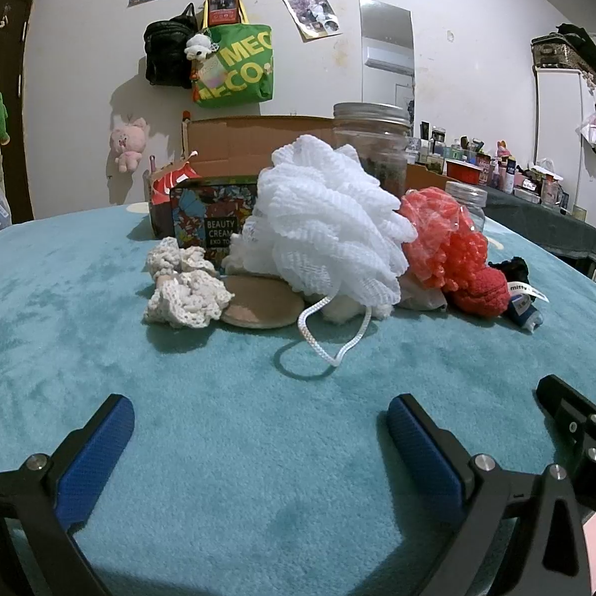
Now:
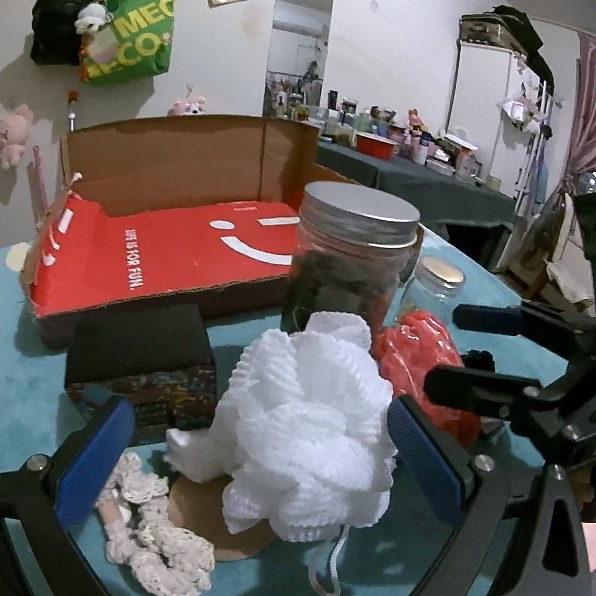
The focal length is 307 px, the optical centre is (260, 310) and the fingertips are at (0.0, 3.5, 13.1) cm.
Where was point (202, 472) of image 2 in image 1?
[248, 259]
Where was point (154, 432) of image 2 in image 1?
[224, 253]
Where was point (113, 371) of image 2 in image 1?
[204, 184]
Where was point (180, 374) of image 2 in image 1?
[246, 190]
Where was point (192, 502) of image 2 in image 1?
[237, 285]
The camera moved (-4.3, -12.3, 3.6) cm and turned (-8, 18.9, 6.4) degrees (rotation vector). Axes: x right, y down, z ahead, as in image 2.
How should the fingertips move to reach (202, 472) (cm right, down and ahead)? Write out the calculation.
In image 1: (248, 259)
Lens distortion: noticeable, but triangulation still works here
With the camera's turn undone = (248, 259) rotated by (8, -18.9, -6.4) degrees = (130, 216)
Disparity in y = 216 − 472 = -256 px
Pixels from centre = 216 − 310 = -94 px
Depth = (focal length × move down − pixels from centre × move ahead) / disparity = (307 × (-12.3) − (-94) × 3.6) / (-256) = (-3776.1 − (-338.4)) / (-256) = -3437.7 / (-256) = 13.4 cm
Right of the camera ≈ -2.8 cm
Down from the camera ≈ 8.0 cm
Offset = (right, down, depth) − fingertips = (-2.8, 8.0, 13.4) − (0.0, 3.5, 13.1) = (-2.8, 4.5, 0.3) cm
Between the fingers? no
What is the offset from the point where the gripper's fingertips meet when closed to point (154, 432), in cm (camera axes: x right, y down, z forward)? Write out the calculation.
In image 1: (224, 253)
Lens distortion: noticeable, but triangulation still works here
With the camera's turn undone = (224, 253) rotated by (8, -18.9, -6.4) degrees = (99, 209)
Disparity in y = 209 − 432 = -223 px
Pixels from centre = 209 − 310 = -101 px
Depth = (focal length × move down − pixels from centre × move ahead) / disparity = (307 × (-12.3) − (-101) × 3.6) / (-223) = (-3776.1 − (-363.6)) / (-223) = -3412.5 / (-223) = 15.3 cm
Right of the camera ≈ -5.8 cm
Down from the camera ≈ 6.8 cm
Offset = (right, down, depth) − fingertips = (-5.8, 6.8, 15.3) − (0.0, 3.5, 13.1) = (-5.8, 3.3, 2.2) cm
Between the fingers? no
